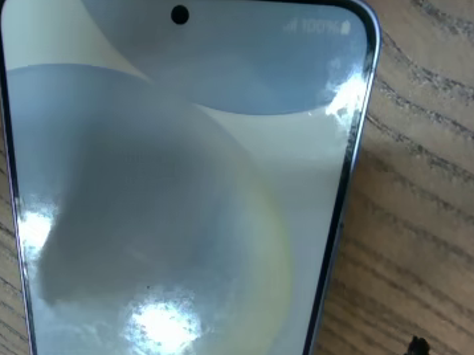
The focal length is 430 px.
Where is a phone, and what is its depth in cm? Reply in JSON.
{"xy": [184, 92], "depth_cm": 8.6}
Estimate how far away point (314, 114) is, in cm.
8.6
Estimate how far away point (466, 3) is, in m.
0.084
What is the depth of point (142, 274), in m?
0.105
